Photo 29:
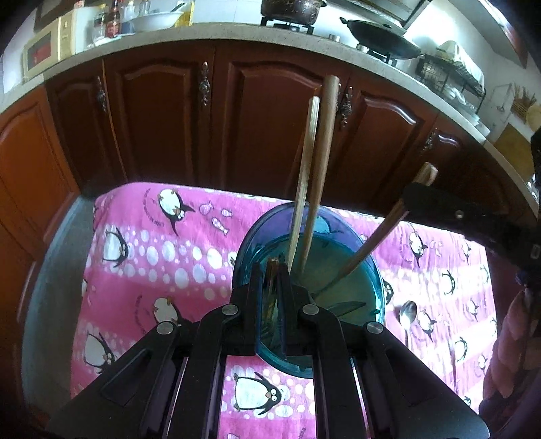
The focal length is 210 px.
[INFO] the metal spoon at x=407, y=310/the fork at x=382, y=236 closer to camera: the fork
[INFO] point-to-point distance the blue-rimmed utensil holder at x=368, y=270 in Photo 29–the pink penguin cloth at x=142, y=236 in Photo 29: 0.256 meters
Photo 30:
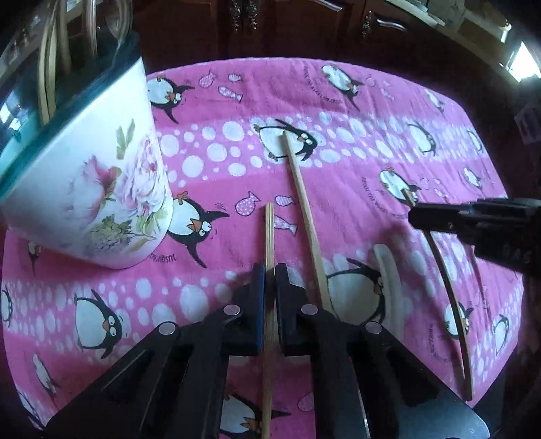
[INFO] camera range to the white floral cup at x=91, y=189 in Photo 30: 0.057 meters
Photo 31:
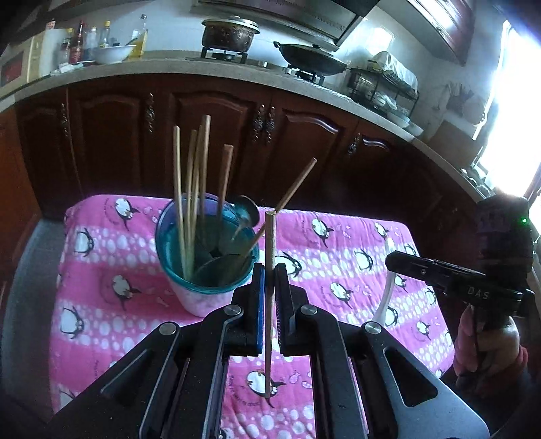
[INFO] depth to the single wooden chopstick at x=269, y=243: 0.109 meters
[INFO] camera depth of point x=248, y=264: 0.230 meters
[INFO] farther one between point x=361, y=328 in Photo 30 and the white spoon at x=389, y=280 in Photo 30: the white spoon at x=389, y=280 in Photo 30
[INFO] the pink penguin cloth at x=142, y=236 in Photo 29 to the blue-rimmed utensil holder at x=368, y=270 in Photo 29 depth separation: 0.076 meters
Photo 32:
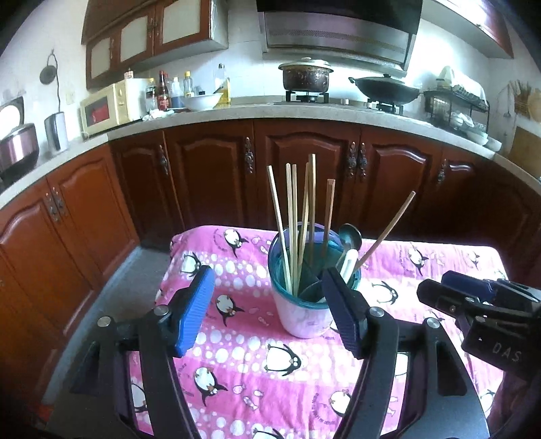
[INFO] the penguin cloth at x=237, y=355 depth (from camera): 0.253 meters
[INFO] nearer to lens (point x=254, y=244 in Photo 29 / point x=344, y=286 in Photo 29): point x=254, y=244 in Photo 29
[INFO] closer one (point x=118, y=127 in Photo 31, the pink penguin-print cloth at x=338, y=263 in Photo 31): the pink penguin-print cloth at x=338, y=263 in Photo 31
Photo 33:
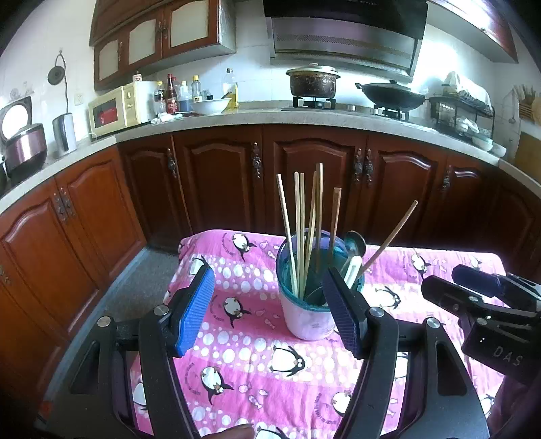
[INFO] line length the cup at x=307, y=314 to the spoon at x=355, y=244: 0.111 meters
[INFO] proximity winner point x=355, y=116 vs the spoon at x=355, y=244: the spoon at x=355, y=244
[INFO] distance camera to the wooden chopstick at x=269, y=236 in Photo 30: 0.135 meters
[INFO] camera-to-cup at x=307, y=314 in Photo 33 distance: 0.227 meters
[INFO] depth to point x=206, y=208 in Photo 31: 0.256 meters
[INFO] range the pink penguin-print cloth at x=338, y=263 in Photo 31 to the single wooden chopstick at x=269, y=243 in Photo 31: 0.345 meters
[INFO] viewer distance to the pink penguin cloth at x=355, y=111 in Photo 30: 0.194 meters
